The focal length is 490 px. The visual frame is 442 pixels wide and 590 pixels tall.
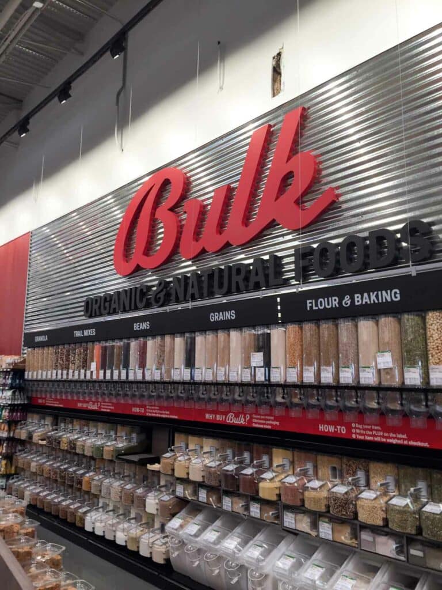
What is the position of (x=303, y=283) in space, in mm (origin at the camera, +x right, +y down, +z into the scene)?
(548, -75, 3252)

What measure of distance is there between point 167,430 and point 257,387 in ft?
4.87

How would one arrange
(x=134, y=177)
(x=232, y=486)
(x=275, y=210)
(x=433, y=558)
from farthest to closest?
1. (x=134, y=177)
2. (x=275, y=210)
3. (x=232, y=486)
4. (x=433, y=558)

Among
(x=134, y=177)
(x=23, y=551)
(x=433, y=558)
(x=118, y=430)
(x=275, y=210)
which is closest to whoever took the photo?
(x=433, y=558)

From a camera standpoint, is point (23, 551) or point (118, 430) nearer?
point (23, 551)

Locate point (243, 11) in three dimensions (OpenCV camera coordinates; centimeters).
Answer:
(19, -247, 425)

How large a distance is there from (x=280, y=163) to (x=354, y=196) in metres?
0.68

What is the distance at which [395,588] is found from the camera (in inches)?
86.7

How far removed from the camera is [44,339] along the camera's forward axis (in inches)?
196

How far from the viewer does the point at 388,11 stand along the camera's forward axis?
10.2ft

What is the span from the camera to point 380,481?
2.45m

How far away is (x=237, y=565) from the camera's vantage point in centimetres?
274

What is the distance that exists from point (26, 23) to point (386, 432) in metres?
4.97

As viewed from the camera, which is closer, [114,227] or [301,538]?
[301,538]

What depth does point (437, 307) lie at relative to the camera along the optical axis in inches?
82.1

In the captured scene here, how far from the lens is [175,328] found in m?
3.34

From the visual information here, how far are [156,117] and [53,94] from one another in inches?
82.2

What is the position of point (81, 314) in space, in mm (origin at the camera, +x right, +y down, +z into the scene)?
(-1599, 221, 5578)

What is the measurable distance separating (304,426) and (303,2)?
10.3ft

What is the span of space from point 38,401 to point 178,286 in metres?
2.59

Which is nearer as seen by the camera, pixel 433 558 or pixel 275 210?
pixel 433 558

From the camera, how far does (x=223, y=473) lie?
3021 millimetres

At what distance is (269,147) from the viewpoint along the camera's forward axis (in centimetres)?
373
